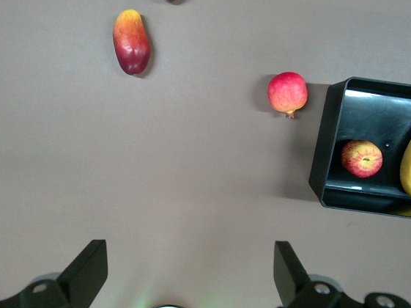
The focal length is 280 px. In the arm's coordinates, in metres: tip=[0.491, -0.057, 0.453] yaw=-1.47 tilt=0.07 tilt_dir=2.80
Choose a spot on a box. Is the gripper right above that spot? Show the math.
Box: at (327, 152)
Spot straight below the gripper: (209, 145)
Gap right in the image: about 0.223 m
Gap up in the image: about -0.005 m
Image right, in the arm's axes = (cos(yaw), sin(yaw)) = (cos(-1.47), sin(-1.47)) = (0.101, -0.995)
Image up, in the arm's axes = (-sin(yaw), cos(yaw)) = (0.995, 0.101)
Move = gap right * image right + gap up * image up = 0.223 * (0.101, -0.995) + (-0.005) * (0.995, 0.101) = (0.018, -0.222) m
Goal = tip + move = (0.491, -0.057) + (0.018, -0.222) = (0.509, -0.279) m
Distance to move = sqrt(0.018^2 + (-0.222)^2) = 0.223 m
Lined up (within 0.02 m)? 0.223 >= 0.02, so no
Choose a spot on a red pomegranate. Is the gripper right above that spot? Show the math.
Red pomegranate: at (288, 93)
Spot straight below the gripper: (209, 145)
Gap right in the image: about 0.148 m
Gap up in the image: about 0.106 m
Image right, in the arm's axes = (cos(yaw), sin(yaw)) = (cos(-1.47), sin(-1.47)) = (0.101, -0.995)
Image up, in the arm's axes = (-sin(yaw), cos(yaw)) = (0.995, 0.101)
Move = gap right * image right + gap up * image up = 0.148 * (0.101, -0.995) + 0.106 * (0.995, 0.101) = (0.120, -0.137) m
Goal = tip + move = (0.491, -0.057) + (0.120, -0.137) = (0.611, -0.194) m
Distance to move = sqrt(0.120^2 + (-0.137)^2) = 0.182 m
Lined up (within 0.02 m)? 0.182 >= 0.02, so no
